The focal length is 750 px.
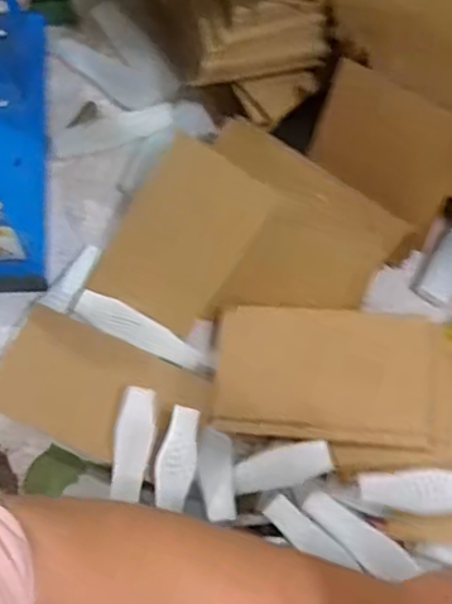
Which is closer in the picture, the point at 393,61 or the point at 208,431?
the point at 393,61

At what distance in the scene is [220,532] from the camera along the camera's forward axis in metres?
0.34

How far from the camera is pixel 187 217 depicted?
510mm

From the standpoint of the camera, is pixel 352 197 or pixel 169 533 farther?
pixel 352 197

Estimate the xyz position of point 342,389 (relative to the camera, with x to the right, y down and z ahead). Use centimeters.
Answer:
(7.6, 5.8, 49.1)

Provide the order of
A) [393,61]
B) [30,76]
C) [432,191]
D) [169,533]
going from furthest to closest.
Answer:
[30,76] → [432,191] → [393,61] → [169,533]

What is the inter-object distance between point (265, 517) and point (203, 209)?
0.21m

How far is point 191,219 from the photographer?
0.51 m

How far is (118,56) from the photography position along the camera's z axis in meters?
0.60

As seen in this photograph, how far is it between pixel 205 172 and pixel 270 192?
1.82 inches

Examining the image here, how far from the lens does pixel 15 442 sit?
0.51 meters

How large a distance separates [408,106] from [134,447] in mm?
266

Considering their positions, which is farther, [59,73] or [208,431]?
[59,73]

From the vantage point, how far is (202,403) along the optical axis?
50.7cm

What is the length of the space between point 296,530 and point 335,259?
0.19m

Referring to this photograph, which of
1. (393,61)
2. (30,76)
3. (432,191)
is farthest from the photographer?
(30,76)

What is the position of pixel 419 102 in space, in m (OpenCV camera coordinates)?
(0.112, -0.115, 0.454)

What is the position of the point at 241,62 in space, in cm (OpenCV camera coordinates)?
(0.9, -15.0, 48.7)

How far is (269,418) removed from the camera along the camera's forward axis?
495mm

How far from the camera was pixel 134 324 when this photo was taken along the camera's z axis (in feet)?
1.68

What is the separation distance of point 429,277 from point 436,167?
109 mm

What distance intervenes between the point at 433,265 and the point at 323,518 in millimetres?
205

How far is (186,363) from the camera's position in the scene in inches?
20.15
